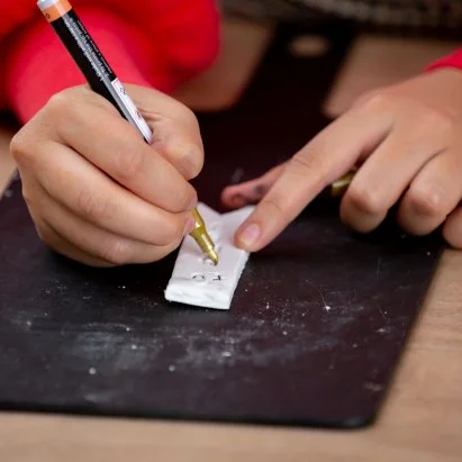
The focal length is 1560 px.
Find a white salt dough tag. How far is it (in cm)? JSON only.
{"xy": [202, 270], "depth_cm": 67.0}
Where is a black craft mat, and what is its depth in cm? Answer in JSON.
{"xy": [173, 350], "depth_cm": 63.2}
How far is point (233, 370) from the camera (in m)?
0.62
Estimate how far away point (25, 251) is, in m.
0.70
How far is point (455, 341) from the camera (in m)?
0.64
